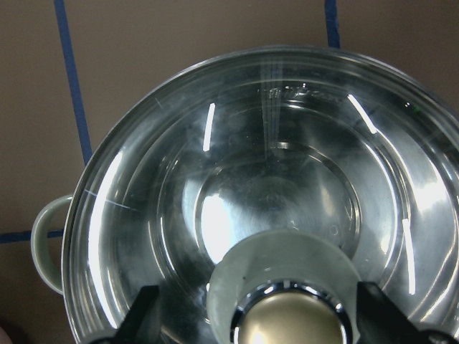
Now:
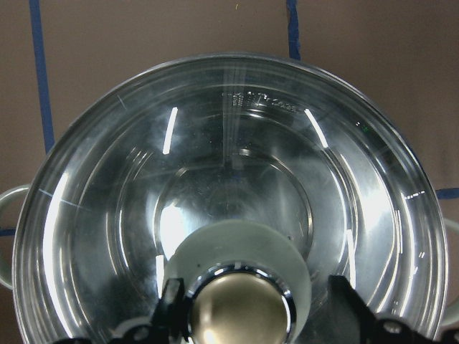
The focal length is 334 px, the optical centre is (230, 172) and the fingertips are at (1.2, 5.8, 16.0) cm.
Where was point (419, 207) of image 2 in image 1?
out of view
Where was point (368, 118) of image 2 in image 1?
[420, 105]
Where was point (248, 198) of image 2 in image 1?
[289, 193]
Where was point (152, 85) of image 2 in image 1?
[188, 86]
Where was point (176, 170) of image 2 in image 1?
[213, 168]
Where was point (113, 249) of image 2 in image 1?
[157, 249]
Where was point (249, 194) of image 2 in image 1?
[290, 189]
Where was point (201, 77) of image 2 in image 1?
[236, 74]
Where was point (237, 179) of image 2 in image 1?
[276, 174]
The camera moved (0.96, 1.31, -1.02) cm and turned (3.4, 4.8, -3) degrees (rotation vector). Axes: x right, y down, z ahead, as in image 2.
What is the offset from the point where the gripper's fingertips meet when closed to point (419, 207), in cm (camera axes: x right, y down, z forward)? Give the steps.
Match in image 1: out of view, so can't triangulate
Depth by eye ≈ 18.7 cm
Right of the camera = (x − centre x) × depth / focal length = (419 − 230) × 18.7 / 334 = 10.6 cm
Down from the camera = (y − centre y) × depth / focal length = (207 − 172) × 18.7 / 334 = 2.0 cm
From the fingertips = (right, down, depth) − fingertips = (10.6, 2.0, 18.7) − (1.2, 5.8, 16.0) = (9.4, -3.8, 2.7) cm
Between the fingers? no
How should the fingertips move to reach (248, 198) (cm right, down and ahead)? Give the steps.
Match in image 1: (289, 193)
Lens distortion: small
Without the rotation = (289, 193) rotated by (-3.4, -4.8, 3) degrees = (259, 215)
Shift in y = 215 − 198 = 17 px
Pixels from centre = 215 − 172 = 43 px
Depth = (focal length × move down − pixels from centre × move ahead) / shift = (334 × 1.31 − 43 × (-1.02)) / 17 = (437.54 − (-43.86)) / 17 = 481.4 / 17 = 28.3 cm
Right of the camera = (x − centre x) × depth / focal length = (248 − 230) × 28.3 / 334 = 1.5 cm
Down from the camera = (y − centre y) × depth / focal length = (198 − 172) × 28.3 / 334 = 2.2 cm
From the fingertips = (right, down, depth) − fingertips = (1.5, 2.2, 28.3) − (1.2, 5.8, 16.0) = (0.3, -3.6, 12.3) cm
Between the fingers? no
